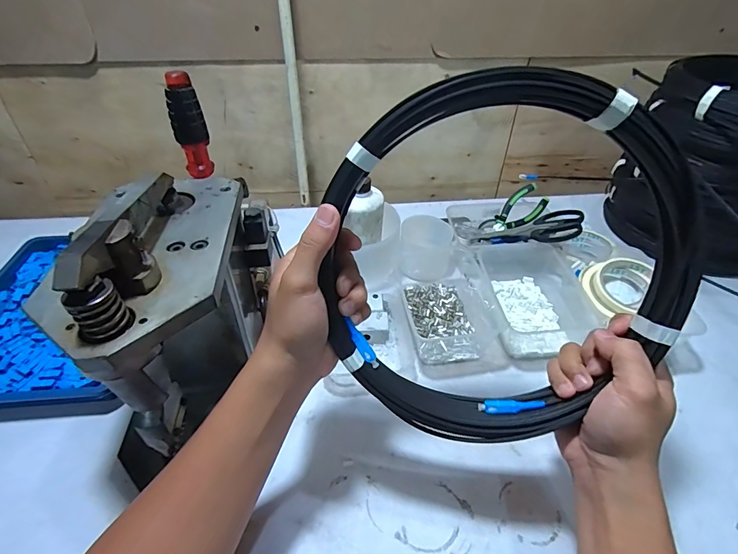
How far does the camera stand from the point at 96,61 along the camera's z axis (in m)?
0.689

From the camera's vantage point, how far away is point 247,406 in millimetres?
288

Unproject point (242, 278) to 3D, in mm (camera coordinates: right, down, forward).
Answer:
(-146, 2, 461)

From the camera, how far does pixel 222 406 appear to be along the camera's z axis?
29.4cm

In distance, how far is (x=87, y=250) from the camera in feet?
0.825

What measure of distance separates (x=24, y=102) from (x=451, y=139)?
81.5 centimetres

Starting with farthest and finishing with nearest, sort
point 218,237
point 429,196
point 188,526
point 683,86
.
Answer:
point 429,196 > point 683,86 > point 218,237 > point 188,526

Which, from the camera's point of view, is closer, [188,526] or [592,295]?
[188,526]

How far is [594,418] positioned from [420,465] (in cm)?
20.0

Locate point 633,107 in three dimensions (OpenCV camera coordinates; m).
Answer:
(0.163, -0.105, 0.245)

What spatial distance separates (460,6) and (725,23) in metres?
0.528

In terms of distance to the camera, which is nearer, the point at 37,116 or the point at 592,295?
the point at 592,295

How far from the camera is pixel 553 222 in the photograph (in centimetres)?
60.7

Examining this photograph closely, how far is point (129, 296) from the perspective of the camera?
11.55 inches

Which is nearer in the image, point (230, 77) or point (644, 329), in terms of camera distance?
point (644, 329)

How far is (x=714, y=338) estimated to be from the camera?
1.794 feet

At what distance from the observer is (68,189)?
0.854 m

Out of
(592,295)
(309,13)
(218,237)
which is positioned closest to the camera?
(218,237)

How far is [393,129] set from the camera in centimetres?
26.8

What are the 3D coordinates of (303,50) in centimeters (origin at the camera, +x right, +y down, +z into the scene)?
(-11.9, -41.2, 72.4)

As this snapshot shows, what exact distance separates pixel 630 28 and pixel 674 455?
765 mm

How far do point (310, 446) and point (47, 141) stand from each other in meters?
0.795

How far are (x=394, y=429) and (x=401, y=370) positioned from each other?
0.083 m
